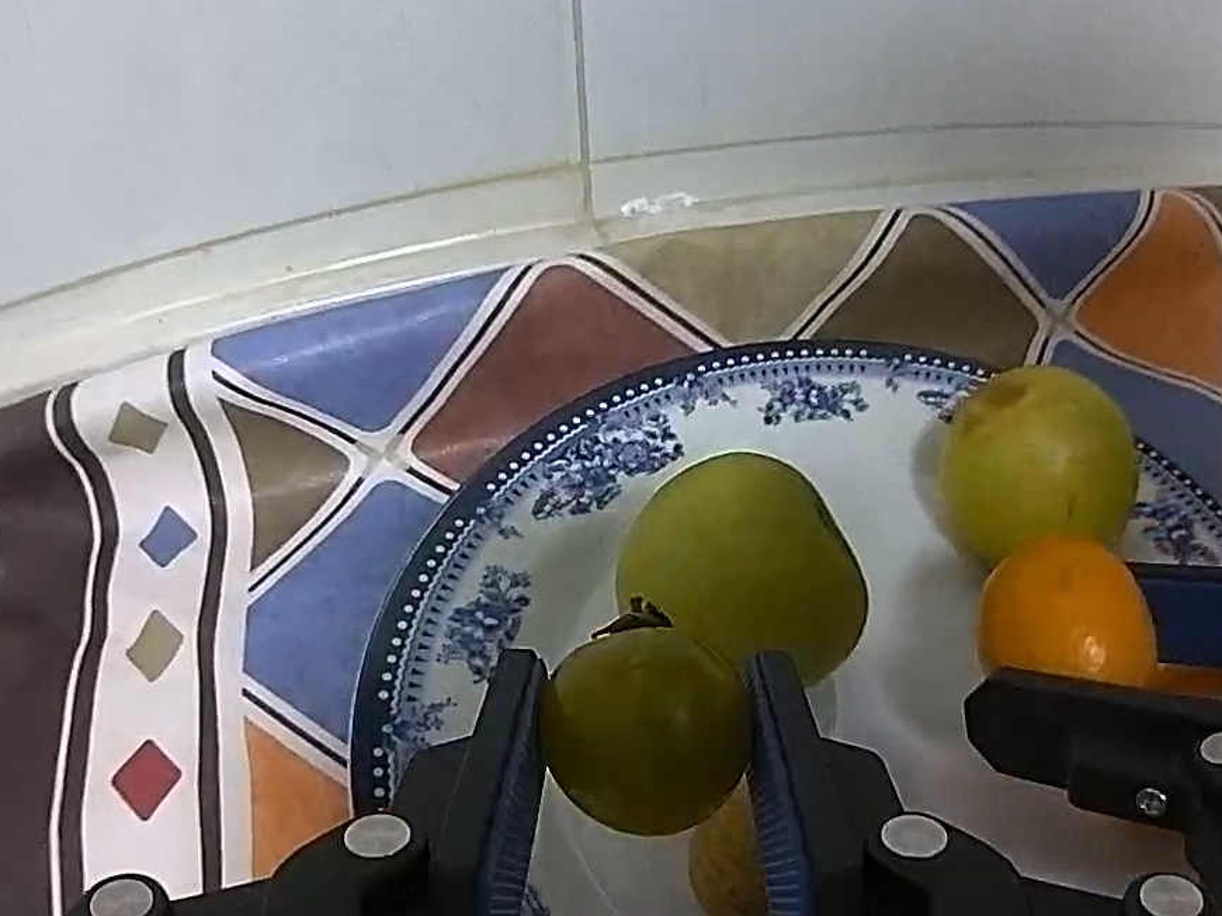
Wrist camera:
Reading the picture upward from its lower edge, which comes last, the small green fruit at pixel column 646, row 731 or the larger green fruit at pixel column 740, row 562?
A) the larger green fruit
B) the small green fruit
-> A
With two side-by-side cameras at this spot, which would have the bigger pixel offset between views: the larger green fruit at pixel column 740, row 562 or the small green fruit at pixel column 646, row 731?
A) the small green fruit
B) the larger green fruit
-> A
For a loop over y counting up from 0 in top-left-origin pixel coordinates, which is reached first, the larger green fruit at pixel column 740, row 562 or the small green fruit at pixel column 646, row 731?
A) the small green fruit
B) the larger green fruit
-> B
